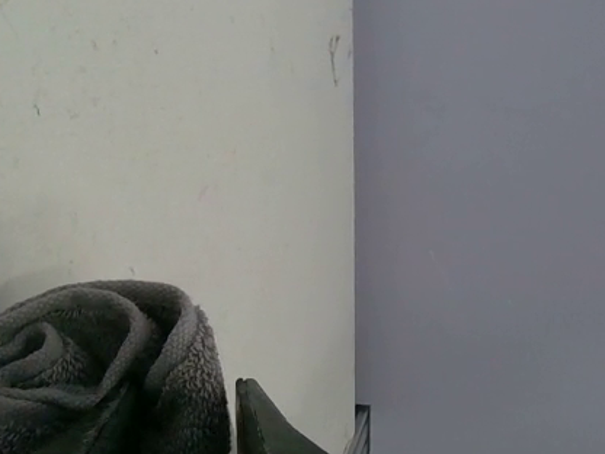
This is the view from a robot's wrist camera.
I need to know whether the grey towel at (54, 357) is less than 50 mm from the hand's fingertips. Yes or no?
yes
